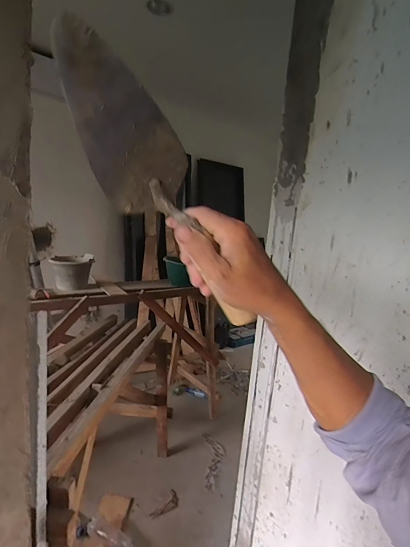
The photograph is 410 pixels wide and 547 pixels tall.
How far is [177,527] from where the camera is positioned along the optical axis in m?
1.51

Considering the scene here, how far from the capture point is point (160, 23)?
1.65 metres

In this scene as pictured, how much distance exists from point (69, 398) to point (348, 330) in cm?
91.4

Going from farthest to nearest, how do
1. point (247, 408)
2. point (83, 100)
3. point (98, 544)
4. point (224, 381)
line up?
point (224, 381) > point (98, 544) > point (247, 408) > point (83, 100)

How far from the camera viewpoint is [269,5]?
0.95 metres

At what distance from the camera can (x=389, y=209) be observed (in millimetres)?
779

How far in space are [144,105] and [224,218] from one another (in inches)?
4.74

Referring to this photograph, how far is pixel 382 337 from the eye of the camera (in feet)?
2.71

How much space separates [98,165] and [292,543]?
4.291 feet

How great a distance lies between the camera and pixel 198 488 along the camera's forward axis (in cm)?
178.5

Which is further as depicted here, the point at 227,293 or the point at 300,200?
the point at 300,200

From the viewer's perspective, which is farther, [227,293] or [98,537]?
[98,537]

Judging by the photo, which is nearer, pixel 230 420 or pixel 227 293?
pixel 227 293

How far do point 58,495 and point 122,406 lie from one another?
110.1 centimetres

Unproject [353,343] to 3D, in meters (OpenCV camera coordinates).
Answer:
(0.407, 0.190, 0.874)

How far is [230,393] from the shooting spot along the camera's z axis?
2.63 meters

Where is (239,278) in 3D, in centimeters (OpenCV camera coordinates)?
(3.1, 0.4, 28.5)

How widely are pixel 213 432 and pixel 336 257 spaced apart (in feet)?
6.24

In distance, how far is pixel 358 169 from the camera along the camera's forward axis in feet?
2.61

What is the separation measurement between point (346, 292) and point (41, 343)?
783mm

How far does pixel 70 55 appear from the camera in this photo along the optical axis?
0.793 ft

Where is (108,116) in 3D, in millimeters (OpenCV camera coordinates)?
(-82, -133, 272)

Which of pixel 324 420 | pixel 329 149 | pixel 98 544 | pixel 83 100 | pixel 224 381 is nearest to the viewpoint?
pixel 83 100
